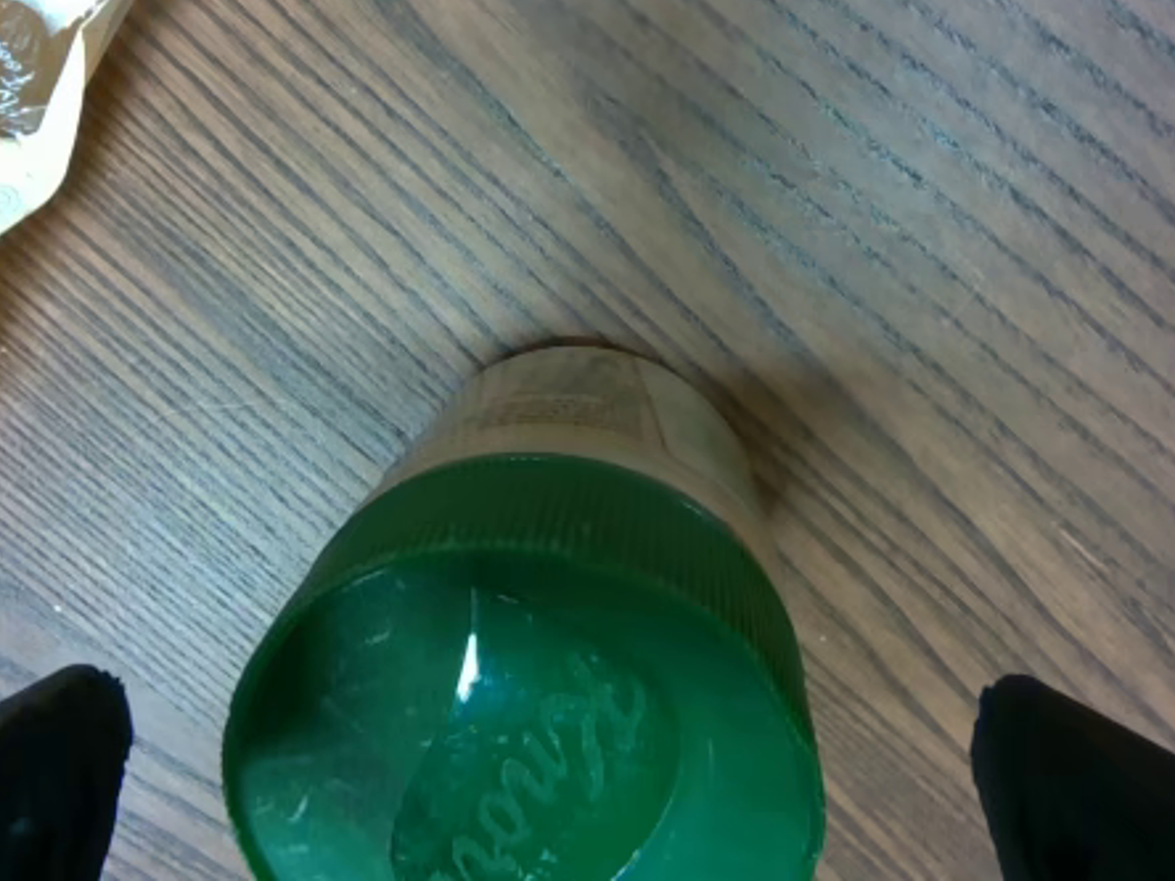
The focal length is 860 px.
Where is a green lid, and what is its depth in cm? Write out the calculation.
Location: (517, 713)
Edge pixels: (247, 668), (800, 668)
Apparent size = 800 - 247 = 553 px
Real size: about 5.8 cm
Depth = focal length * real size / apparent size = 860 * 5.8 / 553 = 9.0 cm
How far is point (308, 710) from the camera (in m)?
0.089
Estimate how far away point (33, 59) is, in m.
0.150
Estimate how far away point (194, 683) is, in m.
0.195
